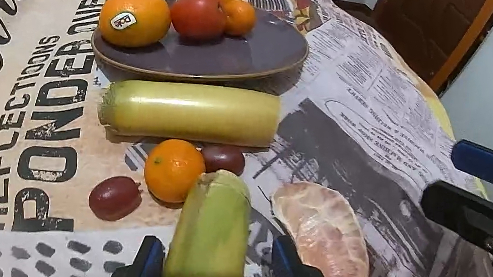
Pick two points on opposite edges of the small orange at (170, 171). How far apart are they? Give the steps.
Real size ≈ 3.3 cm
Endpoints: (154, 195), (190, 143)
Apparent size = √((190 - 154)² + (195 - 143)²) = 63 px
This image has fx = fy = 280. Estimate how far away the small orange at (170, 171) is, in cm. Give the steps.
Depth = focal length × real size / apparent size = 280 × 3.3 / 63 = 14.7 cm
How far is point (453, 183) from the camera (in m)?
0.195
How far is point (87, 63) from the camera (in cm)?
20.5
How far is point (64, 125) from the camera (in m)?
0.171
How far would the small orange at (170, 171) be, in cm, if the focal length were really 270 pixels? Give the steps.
Depth = focal length × real size / apparent size = 270 × 3.3 / 63 = 14.1 cm
